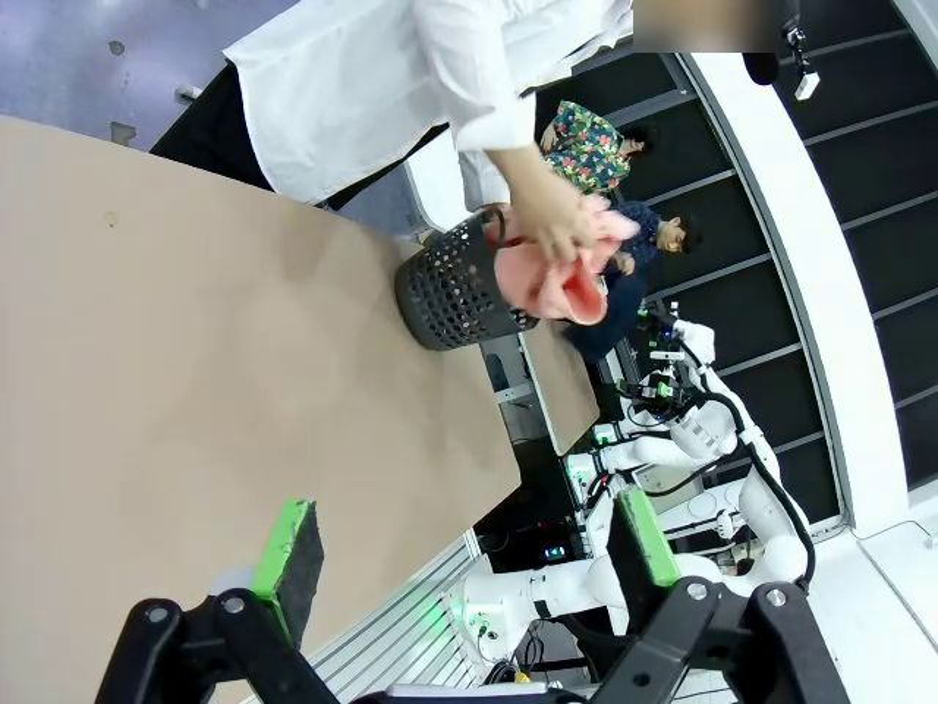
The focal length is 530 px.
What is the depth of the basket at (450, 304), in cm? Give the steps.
True size ≈ 21.1 cm
Edge pixels: (441, 233), (478, 342)
Size in pixels = √((478 − 441)² + (342 − 233)²) = 115 px
Distance = focal length × true size ÷ size in pixels = 530 × 21.1 ÷ 115 = 97.2 cm
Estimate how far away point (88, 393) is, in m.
0.381
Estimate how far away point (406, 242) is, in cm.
110.3
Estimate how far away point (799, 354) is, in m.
4.193
